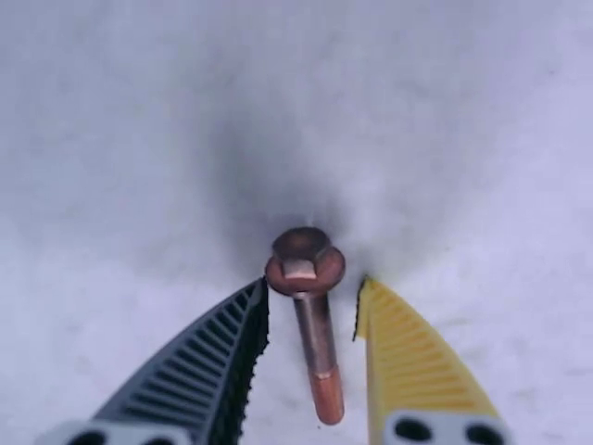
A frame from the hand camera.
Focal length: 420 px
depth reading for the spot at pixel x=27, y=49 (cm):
9.9
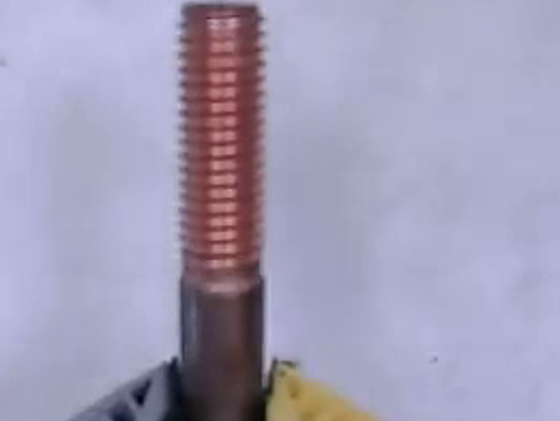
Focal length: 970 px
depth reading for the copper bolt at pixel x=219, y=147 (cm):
11.2
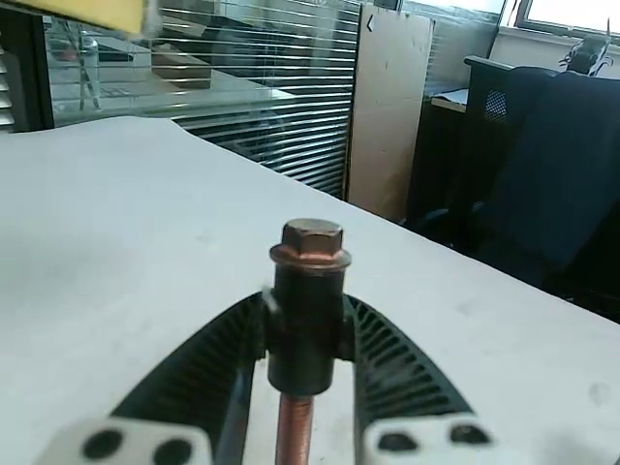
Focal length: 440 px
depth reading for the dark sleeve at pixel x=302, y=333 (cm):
12.0
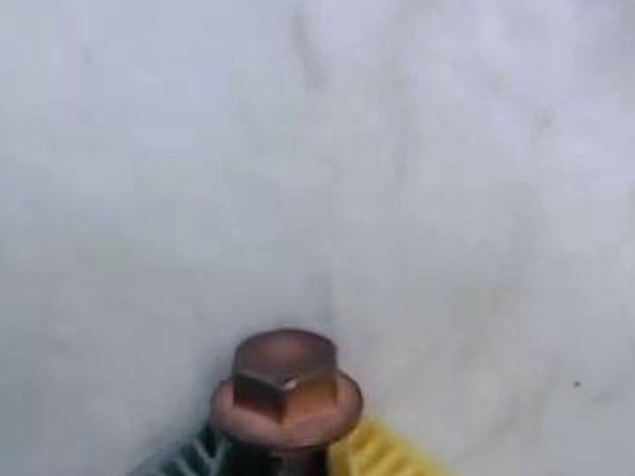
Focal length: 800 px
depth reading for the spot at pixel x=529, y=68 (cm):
10.6
